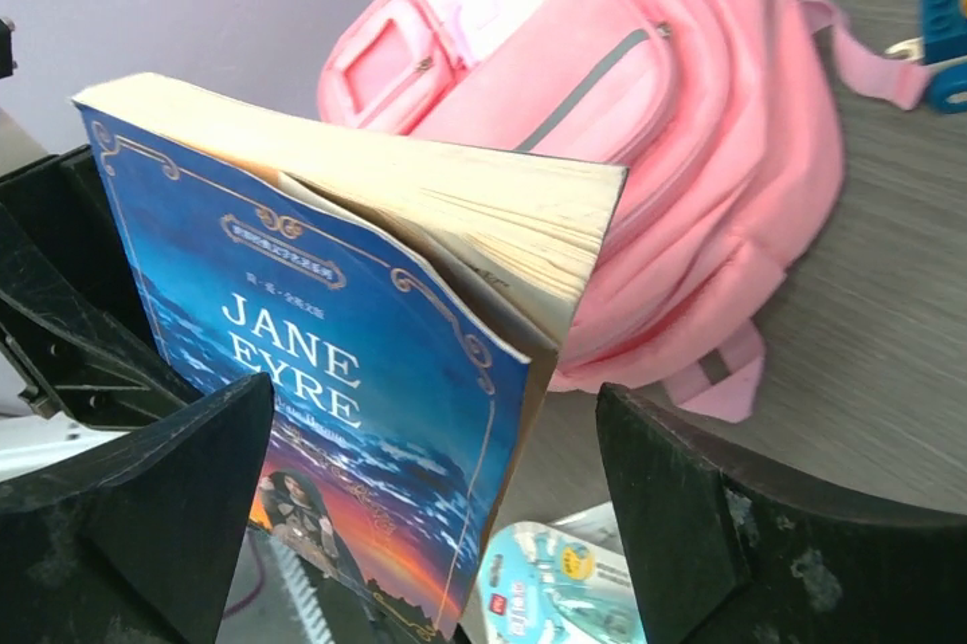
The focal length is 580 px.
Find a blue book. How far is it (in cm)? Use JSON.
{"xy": [341, 269], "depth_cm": 13.6}
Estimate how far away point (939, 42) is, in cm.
29.6
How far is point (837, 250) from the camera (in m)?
0.34
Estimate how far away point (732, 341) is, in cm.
35.2
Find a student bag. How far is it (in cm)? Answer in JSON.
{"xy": [674, 87], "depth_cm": 32.0}
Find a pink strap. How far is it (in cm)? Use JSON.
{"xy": [721, 401], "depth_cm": 34.3}
